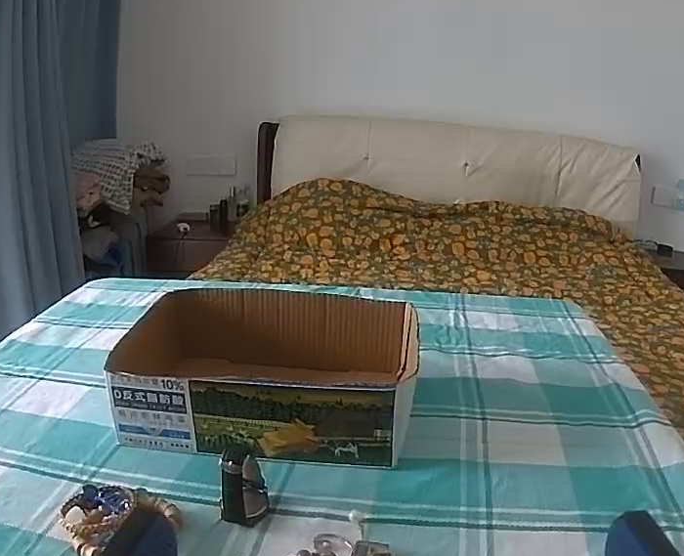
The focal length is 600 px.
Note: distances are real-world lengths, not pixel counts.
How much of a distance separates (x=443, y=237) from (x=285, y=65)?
1.133 m

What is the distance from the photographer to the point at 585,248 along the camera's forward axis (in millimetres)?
2323

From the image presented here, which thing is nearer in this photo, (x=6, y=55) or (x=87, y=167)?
(x=6, y=55)

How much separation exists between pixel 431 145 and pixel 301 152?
1.889 ft

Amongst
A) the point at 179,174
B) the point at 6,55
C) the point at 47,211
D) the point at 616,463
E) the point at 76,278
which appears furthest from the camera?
the point at 179,174

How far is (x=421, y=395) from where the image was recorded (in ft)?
2.155

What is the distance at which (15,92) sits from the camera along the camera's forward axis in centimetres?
179.2

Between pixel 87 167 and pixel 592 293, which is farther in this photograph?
pixel 87 167

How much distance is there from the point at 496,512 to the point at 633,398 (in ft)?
0.941

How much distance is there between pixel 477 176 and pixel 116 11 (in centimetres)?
194.6

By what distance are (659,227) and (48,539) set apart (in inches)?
116.56

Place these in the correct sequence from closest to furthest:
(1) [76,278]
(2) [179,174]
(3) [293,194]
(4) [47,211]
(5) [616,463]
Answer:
(5) [616,463], (4) [47,211], (1) [76,278], (3) [293,194], (2) [179,174]

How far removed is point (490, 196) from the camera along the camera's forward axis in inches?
100.67

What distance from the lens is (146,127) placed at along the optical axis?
286.4cm

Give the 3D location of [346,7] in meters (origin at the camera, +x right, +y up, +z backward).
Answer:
(0.003, 1.265, -2.602)

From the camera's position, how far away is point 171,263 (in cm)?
278.7

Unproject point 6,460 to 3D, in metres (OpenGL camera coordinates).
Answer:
(-0.333, -0.168, -0.503)

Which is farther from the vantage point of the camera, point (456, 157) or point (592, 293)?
point (456, 157)

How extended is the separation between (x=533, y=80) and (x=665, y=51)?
71.1 centimetres

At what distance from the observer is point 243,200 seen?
2891 millimetres

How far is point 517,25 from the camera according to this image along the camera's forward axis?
2536mm

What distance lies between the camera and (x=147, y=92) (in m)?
2.815

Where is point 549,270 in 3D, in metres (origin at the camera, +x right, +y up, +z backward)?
(0.783, 0.039, -2.183)
